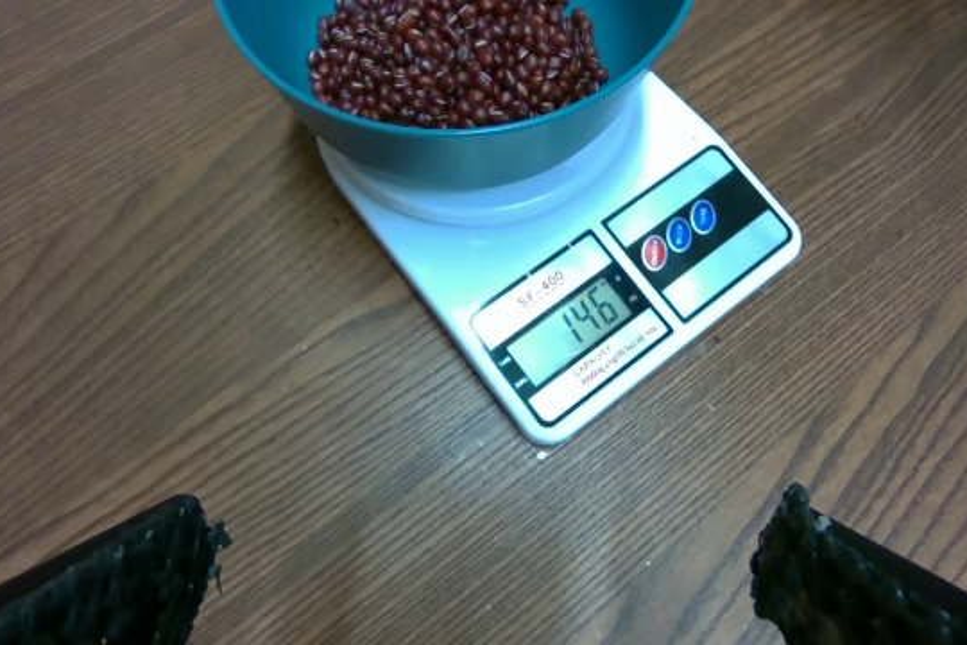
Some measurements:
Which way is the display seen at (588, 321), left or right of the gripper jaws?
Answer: It's right for the display seen at (588, 321).
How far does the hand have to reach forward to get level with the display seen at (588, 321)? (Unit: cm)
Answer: Roughly 14.4cm.
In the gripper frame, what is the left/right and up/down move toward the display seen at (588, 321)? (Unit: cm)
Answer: It's 3.8cm to the right and 3.2cm down.
